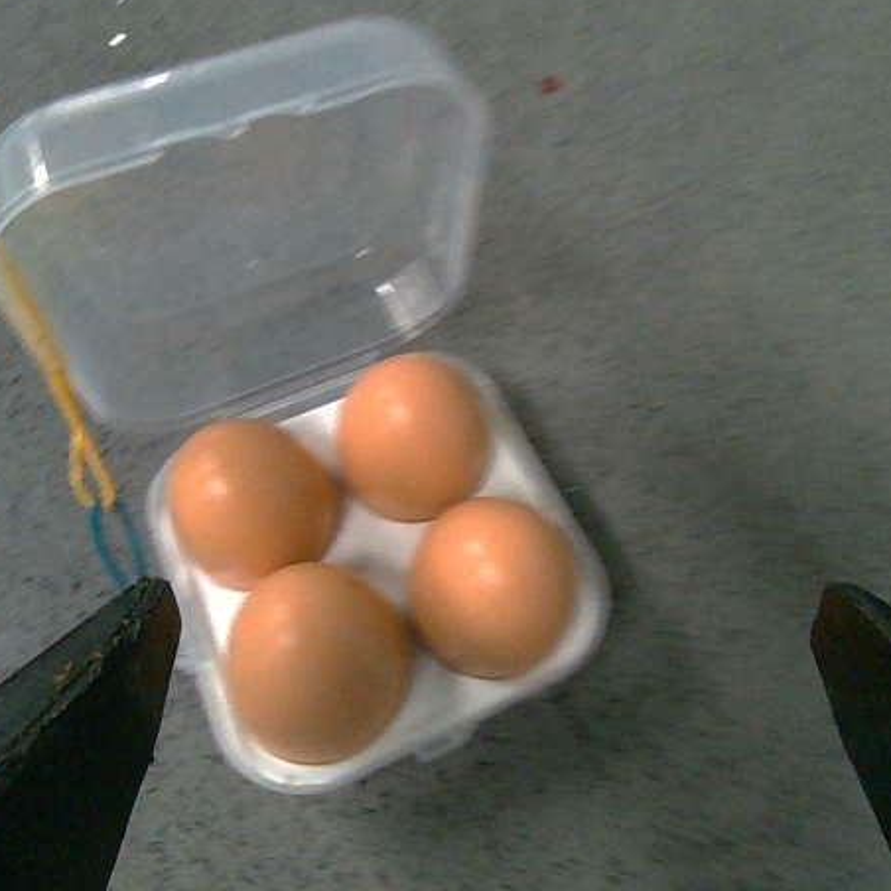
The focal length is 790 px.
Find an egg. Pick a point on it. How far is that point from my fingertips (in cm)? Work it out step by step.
Where the fingertips would meet: at (478, 603), depth ≈ 10.0 cm
Egg: at (318, 669), depth ≈ 15.9 cm
Ahead = object depth - fingertip depth = 15.9 - 10.0 = 5.9 cm
Right of the fingertips ≈ -2.8 cm
Down from the fingertips ≈ 2.7 cm
Distance = sqrt(ahead^2 + right^2 + down^2) = sqrt(5.9^2 + (-2.8)^2 + 2.7^2) = 7.1 cm
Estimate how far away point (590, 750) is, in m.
0.210
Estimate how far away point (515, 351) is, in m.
0.280
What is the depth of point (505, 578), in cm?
17.0
